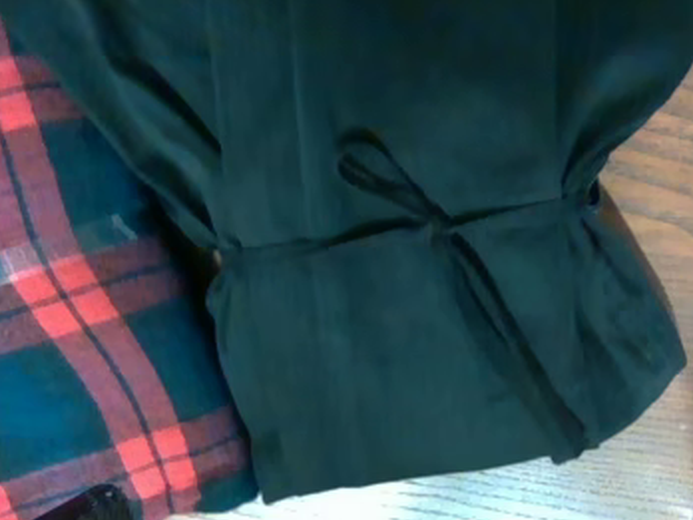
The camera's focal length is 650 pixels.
measured depth of pixel (182,216) (m): 0.283
range to the dark garment near (425,228) (m): 0.255
pixel (459,96) observed depth (m): 0.243
pixel (399,501) or pixel (60,28) farther away: pixel (399,501)
